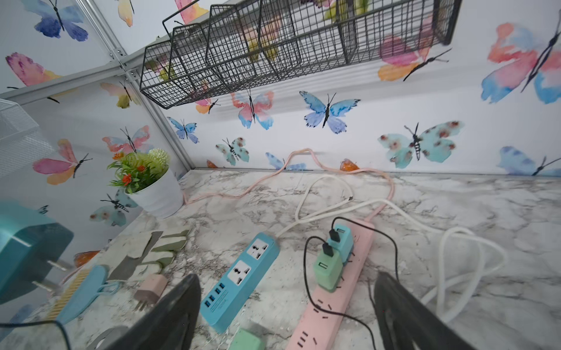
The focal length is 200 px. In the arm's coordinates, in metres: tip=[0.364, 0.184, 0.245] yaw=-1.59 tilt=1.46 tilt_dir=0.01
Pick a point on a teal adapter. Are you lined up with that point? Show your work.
Teal adapter: pixel (339, 241)
Going straight down, the gripper lands: below the picture
Gap right in the picture ≈ 0.041 m
Gap up in the picture ≈ 0.140 m
Picture right, in the arm's axes = (cos(yaw), sin(yaw)) = (cos(-1.59), sin(-1.59)) = (-0.019, -1.000)
Picture up, in the arm's axes = (-sin(yaw), cos(yaw)) = (1.000, -0.019)
Move = gap right × picture right + gap up × picture up = 0.041 × (-0.019, -1.000) + 0.140 × (1.000, -0.019) = (0.139, -0.044) m
Goal = tip + move = (0.364, 0.184) + (0.139, -0.044) = (0.503, 0.140) m
Distance to move = √(0.139² + (-0.044)²) = 0.146 m
Lined up (within 0.02 m)? 0.146 ≥ 0.02, so no
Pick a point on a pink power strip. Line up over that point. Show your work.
Pink power strip: pixel (316, 330)
Going straight down, the gripper lands: below the picture
Gap right in the picture ≈ -0.013 m
Gap up in the picture ≈ 0.059 m
Picture right, in the arm's axes = (cos(yaw), sin(yaw)) = (cos(-1.59), sin(-1.59)) = (-0.019, -1.000)
Picture up, in the arm's axes = (-sin(yaw), cos(yaw)) = (1.000, -0.019)
Move = gap right × picture right + gap up × picture up = -0.013 × (-0.019, -1.000) + 0.059 × (1.000, -0.019) = (0.059, 0.012) m
Goal = tip + move = (0.364, 0.184) + (0.059, 0.012) = (0.423, 0.196) m
Distance to move = √(0.059² + 0.012²) = 0.060 m
Lined up to begin with (within 0.02 m)? 0.060 ≥ 0.02, so no
